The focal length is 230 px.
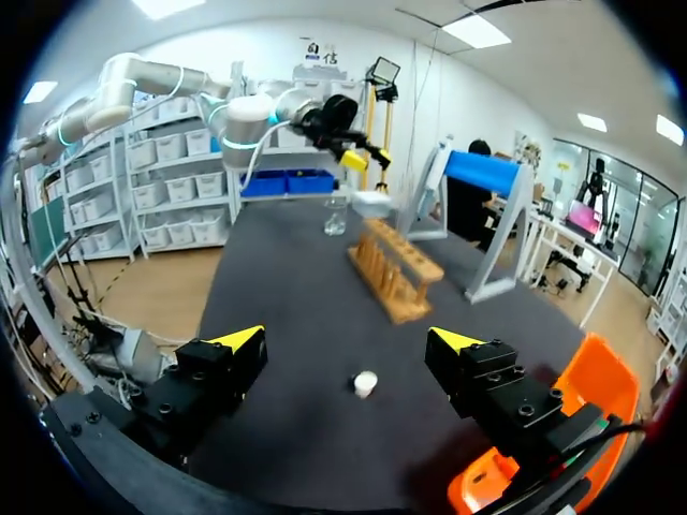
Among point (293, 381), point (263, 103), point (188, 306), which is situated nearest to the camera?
point (293, 381)

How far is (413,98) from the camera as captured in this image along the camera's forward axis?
2.303 m

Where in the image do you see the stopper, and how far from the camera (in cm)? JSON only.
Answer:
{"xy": [365, 382], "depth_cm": 21.6}

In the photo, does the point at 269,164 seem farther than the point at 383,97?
Yes

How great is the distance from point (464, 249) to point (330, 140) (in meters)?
0.469

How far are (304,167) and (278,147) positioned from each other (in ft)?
2.035

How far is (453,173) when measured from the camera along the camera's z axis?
0.463m

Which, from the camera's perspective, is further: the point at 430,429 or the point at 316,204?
the point at 316,204

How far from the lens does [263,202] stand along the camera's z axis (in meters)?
2.180

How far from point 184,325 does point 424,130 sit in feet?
10.698

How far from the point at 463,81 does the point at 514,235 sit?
8.336ft

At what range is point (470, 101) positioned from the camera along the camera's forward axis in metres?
2.504

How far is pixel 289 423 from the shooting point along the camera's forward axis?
184 mm

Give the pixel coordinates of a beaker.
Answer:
(335, 224)

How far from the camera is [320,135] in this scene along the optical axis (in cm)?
39.3

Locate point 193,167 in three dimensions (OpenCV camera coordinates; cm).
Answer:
(-166.3, -89.8, 191.0)

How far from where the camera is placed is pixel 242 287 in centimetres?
39.0

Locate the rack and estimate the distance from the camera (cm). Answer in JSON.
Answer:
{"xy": [396, 279], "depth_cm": 34.6}

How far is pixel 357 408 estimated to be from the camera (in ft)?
0.683

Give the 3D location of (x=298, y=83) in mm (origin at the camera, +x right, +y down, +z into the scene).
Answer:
(-428, -1466, 1547)
